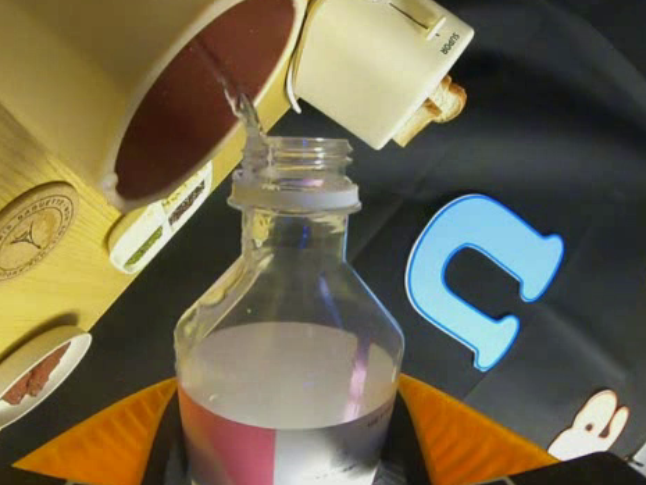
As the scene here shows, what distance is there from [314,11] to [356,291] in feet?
1.308

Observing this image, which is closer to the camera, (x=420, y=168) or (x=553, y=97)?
(x=420, y=168)

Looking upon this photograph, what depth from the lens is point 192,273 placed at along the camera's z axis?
0.706 m

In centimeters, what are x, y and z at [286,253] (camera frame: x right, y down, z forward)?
(-0.8, 0.3, 10.8)

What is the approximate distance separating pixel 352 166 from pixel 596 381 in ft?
2.618

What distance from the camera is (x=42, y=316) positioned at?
357 mm

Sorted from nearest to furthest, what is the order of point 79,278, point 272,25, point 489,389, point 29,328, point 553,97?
point 272,25
point 29,328
point 79,278
point 489,389
point 553,97

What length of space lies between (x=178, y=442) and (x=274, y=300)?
0.056 m

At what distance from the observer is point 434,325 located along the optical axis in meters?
0.795

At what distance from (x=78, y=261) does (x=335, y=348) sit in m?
0.341

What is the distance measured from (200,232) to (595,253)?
83.3cm

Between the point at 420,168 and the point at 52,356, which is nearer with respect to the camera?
the point at 52,356

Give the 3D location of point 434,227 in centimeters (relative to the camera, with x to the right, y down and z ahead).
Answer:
(20.4, -2.9, 81.7)

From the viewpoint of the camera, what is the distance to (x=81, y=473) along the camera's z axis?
8.2 cm

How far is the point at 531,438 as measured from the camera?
32.48 inches

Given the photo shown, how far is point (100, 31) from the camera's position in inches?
2.46

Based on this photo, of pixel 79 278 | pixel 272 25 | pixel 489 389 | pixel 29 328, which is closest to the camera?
pixel 272 25

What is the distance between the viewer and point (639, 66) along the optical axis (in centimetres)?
95.4

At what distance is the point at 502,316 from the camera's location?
82.9 cm

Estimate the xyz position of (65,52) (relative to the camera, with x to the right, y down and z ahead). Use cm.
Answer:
(-4.5, -3.7, 6.4)

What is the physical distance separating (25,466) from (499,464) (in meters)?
0.110

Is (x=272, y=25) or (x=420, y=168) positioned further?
(x=420, y=168)

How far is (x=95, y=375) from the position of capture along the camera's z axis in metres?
0.655
